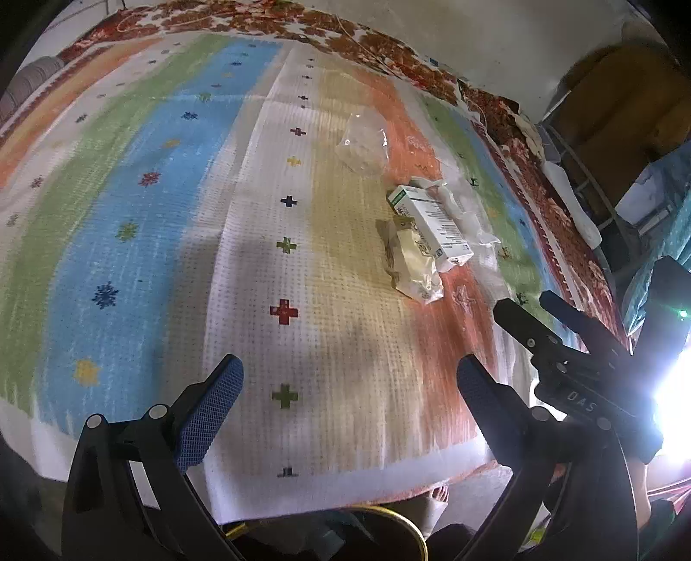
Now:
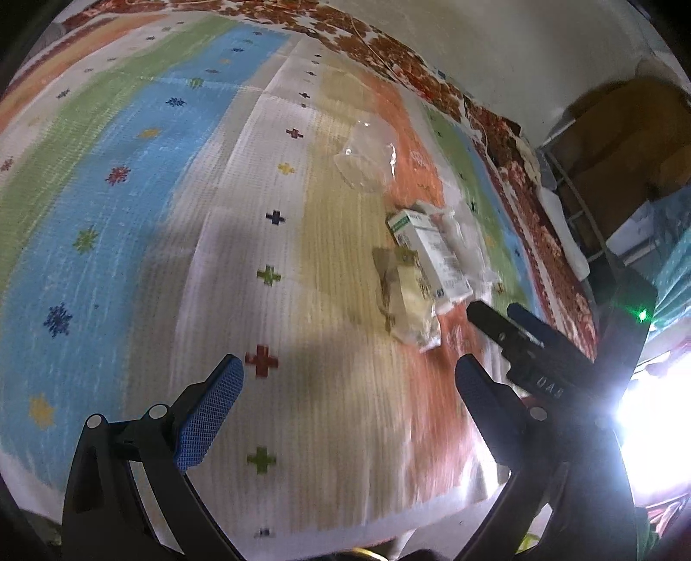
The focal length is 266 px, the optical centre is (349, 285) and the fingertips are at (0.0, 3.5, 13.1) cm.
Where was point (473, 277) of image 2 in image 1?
[473, 241]
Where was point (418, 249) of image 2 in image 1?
[415, 216]
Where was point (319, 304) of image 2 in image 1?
[330, 266]
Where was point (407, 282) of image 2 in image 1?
[406, 243]
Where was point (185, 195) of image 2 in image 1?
[209, 190]
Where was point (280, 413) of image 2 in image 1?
[300, 357]
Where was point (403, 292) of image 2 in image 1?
[404, 253]
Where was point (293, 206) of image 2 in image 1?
[302, 190]
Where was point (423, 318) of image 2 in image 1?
[423, 273]
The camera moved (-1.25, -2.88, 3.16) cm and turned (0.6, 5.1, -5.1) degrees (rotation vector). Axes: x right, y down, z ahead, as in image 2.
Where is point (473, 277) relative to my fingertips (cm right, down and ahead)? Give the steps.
Match in image 1: (473, 241)
Lens distortion: small
Without the rotation = (473, 241) rotated by (-0.6, -5.1, 5.1) degrees = (448, 255)
Parallax in x = 448 - 473 = -25 px
Pixels from centre = 448 - 349 = 99 px
Depth = (focal length · move right - pixels from centre · move ahead) / parallax = (266 · (-1.25) - 99 · 3.16) / (-25) = (-332.5 - 312.84) / (-25) = -645.34 / (-25) = 25.8 cm
Right of the camera ≈ 13.1 cm
Down from the camera ≈ -0.8 cm
Offset = (right, down, depth) - fingertips = (13.1, -0.8, 25.8) - (0.0, 3.5, 13.1) = (13.1, -4.3, 12.7) cm
Between the fingers? no
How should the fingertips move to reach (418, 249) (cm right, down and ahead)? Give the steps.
Match in image 1: (415, 216)
Lens distortion: small
Without the rotation = (415, 216) rotated by (-0.6, -5.1, 5.1) degrees = (396, 225)
Parallax in y = 225 - 249 = -24 px
Pixels from centre = 225 - 285 = -60 px
Depth = (focal length · move down - pixels from centre · move ahead) / parallax = (266 · (-2.88) - (-60) · 3.16) / (-24) = (-766.08 - (-189.6)) / (-24) = -576.48 / (-24) = 24.0 cm
Right of the camera ≈ 6.4 cm
Down from the camera ≈ -3.4 cm
Offset = (right, down, depth) - fingertips = (6.4, -3.4, 24.0) - (0.0, 3.5, 13.1) = (6.4, -6.9, 10.9) cm
Between the fingers? no
